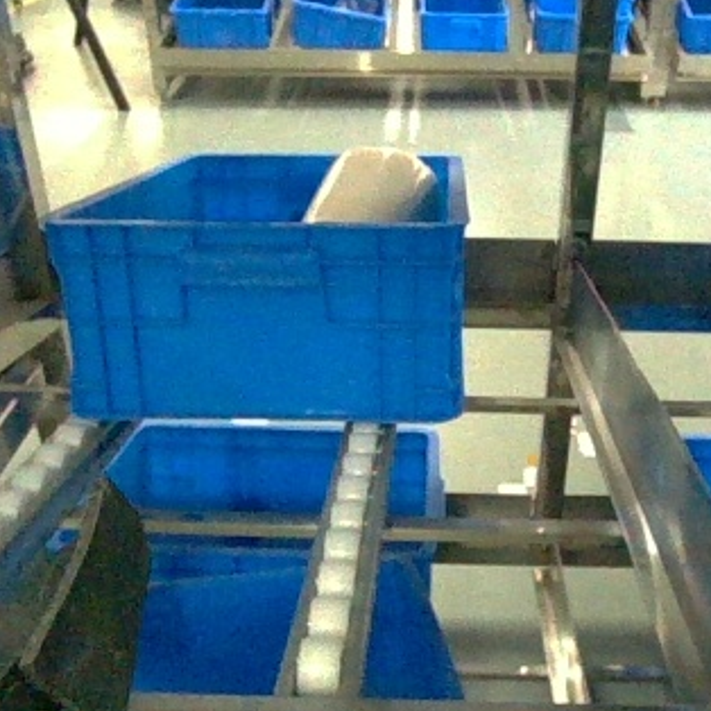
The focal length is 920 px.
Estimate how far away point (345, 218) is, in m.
0.94
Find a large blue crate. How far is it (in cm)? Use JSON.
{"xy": [213, 309], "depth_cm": 70.3}
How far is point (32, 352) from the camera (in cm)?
107.1
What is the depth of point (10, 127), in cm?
101.2
